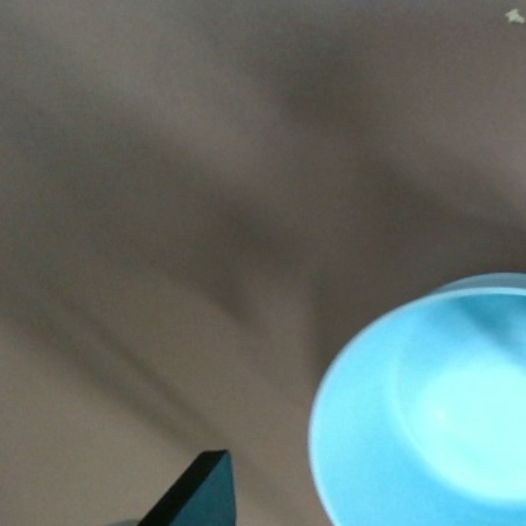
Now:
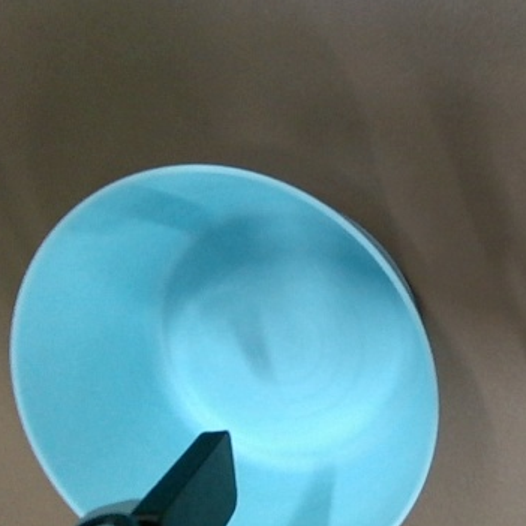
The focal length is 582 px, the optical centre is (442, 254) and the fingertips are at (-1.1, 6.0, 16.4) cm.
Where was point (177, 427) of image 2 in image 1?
[451, 498]
